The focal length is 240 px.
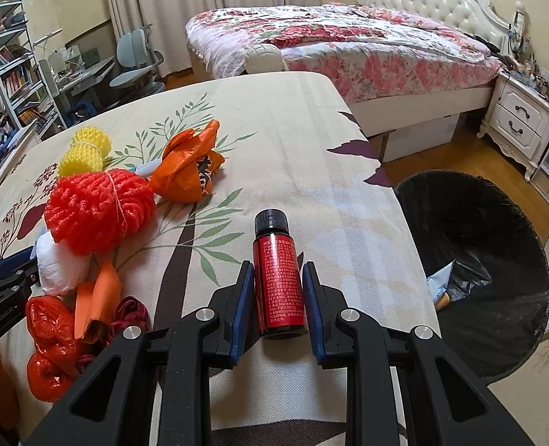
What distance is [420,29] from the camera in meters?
0.932

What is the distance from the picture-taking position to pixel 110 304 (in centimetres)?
10.5

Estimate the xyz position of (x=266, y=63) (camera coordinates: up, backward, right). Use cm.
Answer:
(35.4, -45.9, -1.9)

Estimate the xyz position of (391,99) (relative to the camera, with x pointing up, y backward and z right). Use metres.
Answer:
(0.447, -0.733, 0.429)

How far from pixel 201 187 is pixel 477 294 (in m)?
0.366

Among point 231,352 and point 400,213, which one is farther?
point 400,213

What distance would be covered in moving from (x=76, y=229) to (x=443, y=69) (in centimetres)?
120.1

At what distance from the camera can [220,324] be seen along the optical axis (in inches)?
3.04

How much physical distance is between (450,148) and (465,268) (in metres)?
1.275

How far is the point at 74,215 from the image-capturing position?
101mm

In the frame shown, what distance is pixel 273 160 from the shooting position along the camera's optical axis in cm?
19.4

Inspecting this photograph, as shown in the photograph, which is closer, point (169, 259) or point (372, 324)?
point (372, 324)

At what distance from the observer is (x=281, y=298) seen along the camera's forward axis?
10.3 cm

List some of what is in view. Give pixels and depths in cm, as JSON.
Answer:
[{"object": "black bin", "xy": [474, 254], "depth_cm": 28.2}, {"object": "red bottle", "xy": [279, 282], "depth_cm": 10.7}]

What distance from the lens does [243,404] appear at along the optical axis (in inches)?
3.67

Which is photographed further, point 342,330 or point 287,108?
point 287,108

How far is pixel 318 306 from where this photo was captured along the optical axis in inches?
3.38
